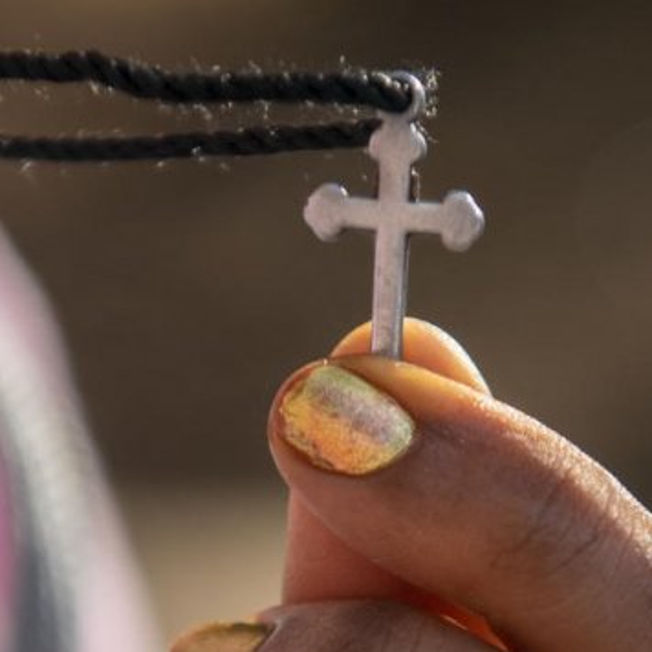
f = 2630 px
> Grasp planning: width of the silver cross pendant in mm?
15
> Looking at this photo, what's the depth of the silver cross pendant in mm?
220
